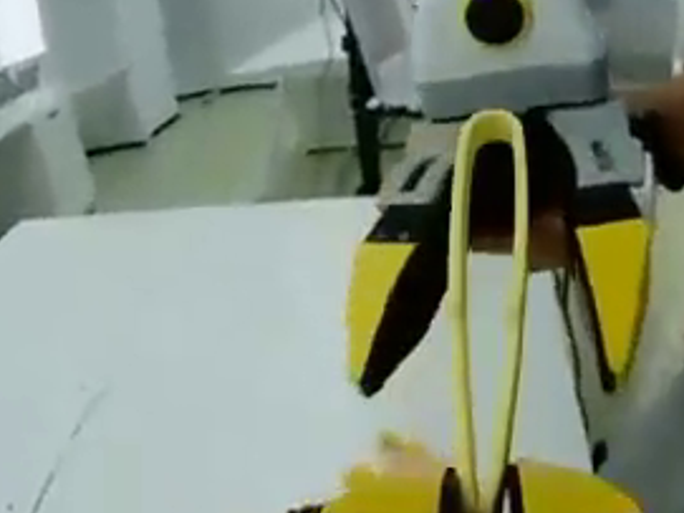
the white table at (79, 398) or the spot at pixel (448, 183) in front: The spot at pixel (448, 183)
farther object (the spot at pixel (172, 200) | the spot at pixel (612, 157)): The spot at pixel (172, 200)
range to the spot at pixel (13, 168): 2.78m
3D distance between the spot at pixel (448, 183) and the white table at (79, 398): 0.62m
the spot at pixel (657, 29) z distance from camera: 2.31m
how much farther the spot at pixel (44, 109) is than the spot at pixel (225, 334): 2.06m
